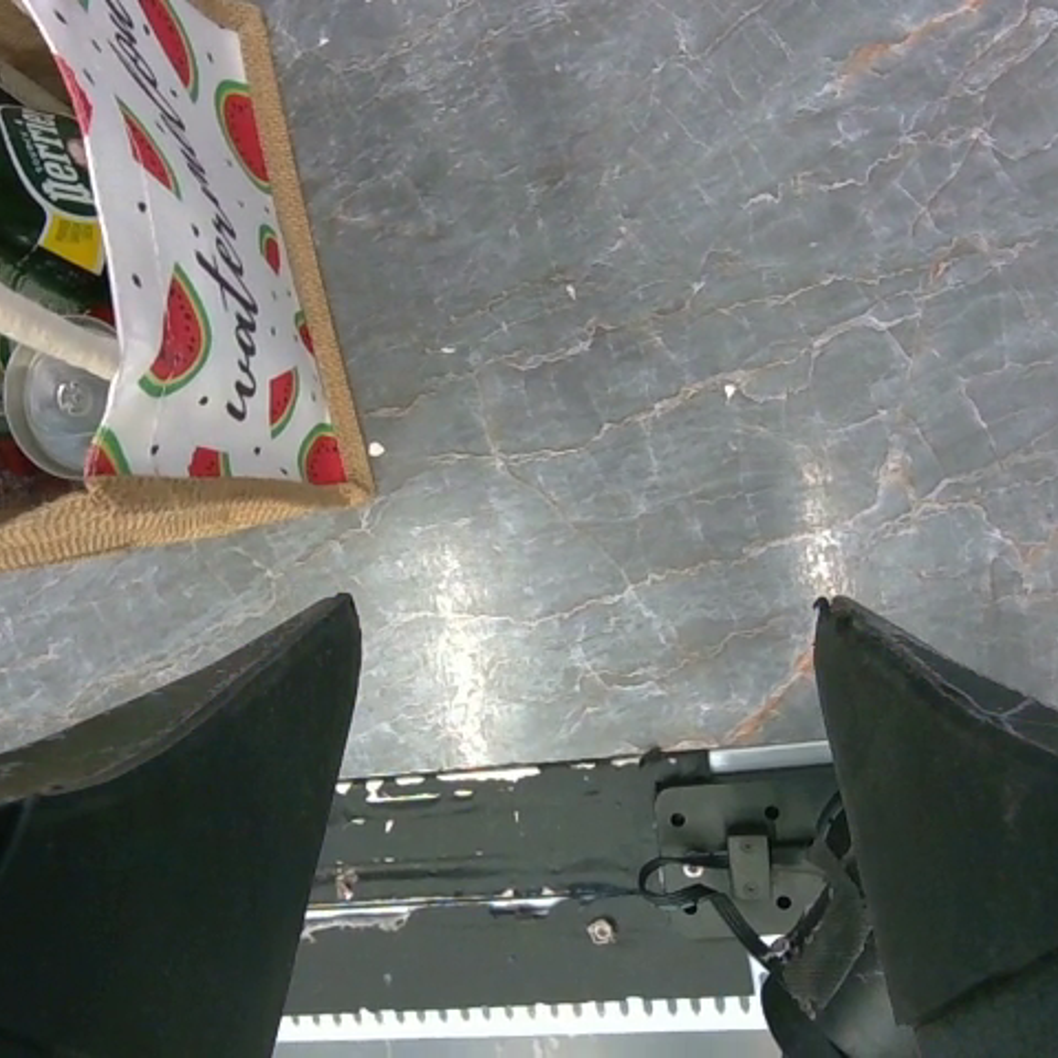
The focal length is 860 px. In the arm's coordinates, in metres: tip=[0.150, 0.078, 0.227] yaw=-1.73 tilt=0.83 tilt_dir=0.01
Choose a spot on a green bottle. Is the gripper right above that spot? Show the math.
Green bottle: at (1, 170)
Spot straight below the gripper: (680, 535)
Gap right in the image ≈ -0.186 m
Gap up in the image ≈ 0.114 m
Image right, in the arm's axes = (cos(yaw), sin(yaw)) = (cos(-1.73), sin(-1.73)) = (-0.159, -0.987)
Image up, in the arm's axes = (-sin(yaw), cos(yaw)) = (0.987, -0.159)
Move = gap right × image right + gap up × image up = -0.186 × (-0.159, -0.987) + 0.114 × (0.987, -0.159) = (0.142, 0.165) m
Target = tip + move = (0.150, 0.078) + (0.142, 0.165) = (0.292, 0.243) m
Length of the move = √(0.142² + 0.165²) = 0.218 m
Lined up (within 0.02 m)? 0.218 ≥ 0.02, so no
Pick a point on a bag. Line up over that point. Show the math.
Bag: at (170, 60)
Spot straight below the gripper: (680, 535)
Gap right in the image ≈ -0.191 m
Gap up in the image ≈ 0.184 m
Image right, in the arm's axes = (cos(yaw), sin(yaw)) = (cos(-1.73), sin(-1.73)) = (-0.159, -0.987)
Image up, in the arm's axes = (-sin(yaw), cos(yaw)) = (0.987, -0.159)
Move = gap right × image right + gap up × image up = -0.191 × (-0.159, -0.987) + 0.184 × (0.987, -0.159) = (0.212, 0.159) m
Target = tip + move = (0.150, 0.078) + (0.212, 0.159) = (0.362, 0.237) m
Length of the move = √(0.212² + 0.159²) = 0.265 m
Lined up already (within 0.02 m)? 0.265 ≥ 0.02, so no
